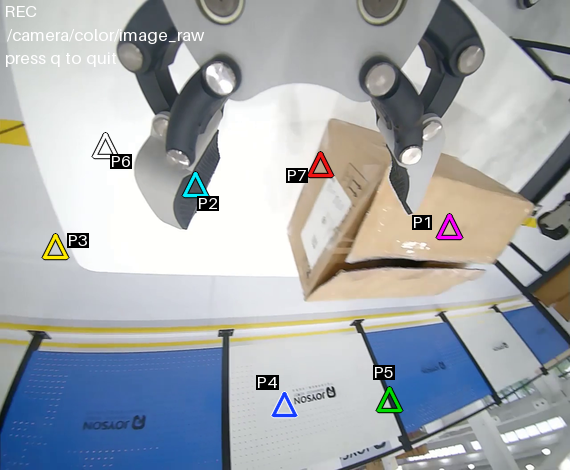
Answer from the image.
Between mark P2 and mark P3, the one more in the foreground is mark P2.
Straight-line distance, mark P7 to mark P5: 250.5 centimeters.
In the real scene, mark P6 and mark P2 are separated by 29.7 centimeters, point to point.
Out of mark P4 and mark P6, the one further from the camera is mark P4.
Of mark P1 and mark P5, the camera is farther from mark P5.
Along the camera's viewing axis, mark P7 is 33.9 centimeters out.
